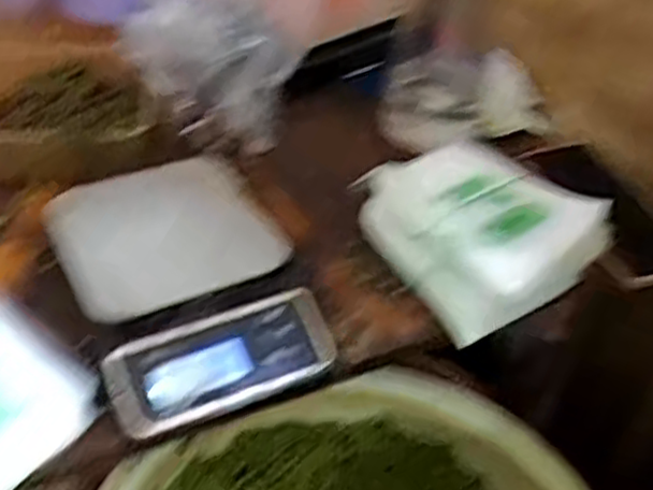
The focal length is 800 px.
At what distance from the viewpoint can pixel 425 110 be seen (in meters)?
0.752

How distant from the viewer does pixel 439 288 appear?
0.590 m

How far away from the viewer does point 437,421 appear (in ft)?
2.189

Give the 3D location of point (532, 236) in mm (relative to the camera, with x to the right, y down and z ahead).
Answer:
(150, -6, 592)

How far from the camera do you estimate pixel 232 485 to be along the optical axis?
0.617m

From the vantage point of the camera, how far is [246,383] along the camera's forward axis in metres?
0.525

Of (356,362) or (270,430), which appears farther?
(270,430)

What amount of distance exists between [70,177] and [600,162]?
46.9cm

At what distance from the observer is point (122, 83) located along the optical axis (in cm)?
76.7

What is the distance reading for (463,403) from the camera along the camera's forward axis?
65.9 centimetres

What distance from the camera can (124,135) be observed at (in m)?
0.642

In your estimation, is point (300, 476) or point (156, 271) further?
point (300, 476)

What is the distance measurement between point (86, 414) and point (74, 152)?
23.1 cm

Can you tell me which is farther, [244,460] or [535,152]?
[535,152]

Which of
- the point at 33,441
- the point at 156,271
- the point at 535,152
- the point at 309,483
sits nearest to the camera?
the point at 33,441

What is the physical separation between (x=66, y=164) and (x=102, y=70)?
166 millimetres

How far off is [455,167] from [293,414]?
0.806 ft

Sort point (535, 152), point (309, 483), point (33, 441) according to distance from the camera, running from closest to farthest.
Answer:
point (33, 441) < point (309, 483) < point (535, 152)

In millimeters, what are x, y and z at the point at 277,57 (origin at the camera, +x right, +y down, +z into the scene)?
(-43, -164, 697)

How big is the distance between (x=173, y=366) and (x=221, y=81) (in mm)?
289

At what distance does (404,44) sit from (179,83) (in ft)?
0.666

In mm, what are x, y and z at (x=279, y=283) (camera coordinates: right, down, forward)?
(-33, 27, 556)

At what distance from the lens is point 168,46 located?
677mm
